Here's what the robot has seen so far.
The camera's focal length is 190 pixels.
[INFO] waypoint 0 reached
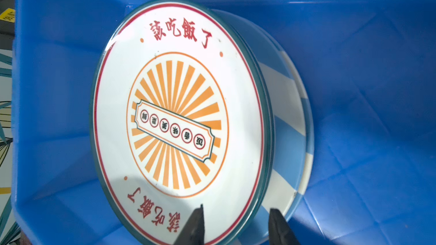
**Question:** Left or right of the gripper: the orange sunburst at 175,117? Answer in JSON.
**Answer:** {"answer": "left"}

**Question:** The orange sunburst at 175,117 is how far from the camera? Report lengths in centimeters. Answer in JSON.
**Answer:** {"answer_cm": 17.9}

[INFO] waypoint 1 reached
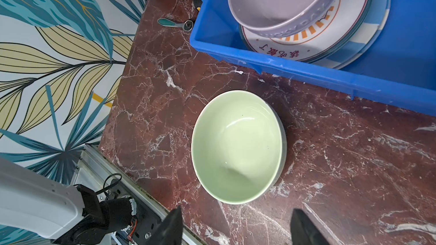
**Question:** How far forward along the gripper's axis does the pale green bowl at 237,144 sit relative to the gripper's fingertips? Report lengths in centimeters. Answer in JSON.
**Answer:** {"answer_cm": 22.8}

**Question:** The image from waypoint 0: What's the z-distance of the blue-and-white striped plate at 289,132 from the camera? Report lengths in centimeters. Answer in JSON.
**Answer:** {"answer_cm": 13.6}

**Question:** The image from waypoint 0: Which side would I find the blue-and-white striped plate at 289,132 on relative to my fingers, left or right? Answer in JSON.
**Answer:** {"answer": "right"}

